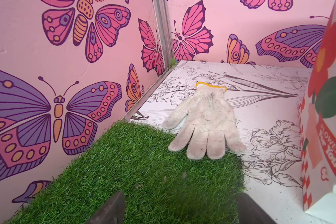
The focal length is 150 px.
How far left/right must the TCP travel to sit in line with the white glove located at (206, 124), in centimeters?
5.5 cm right
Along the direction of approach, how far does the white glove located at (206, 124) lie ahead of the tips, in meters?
approximately 0.194 m
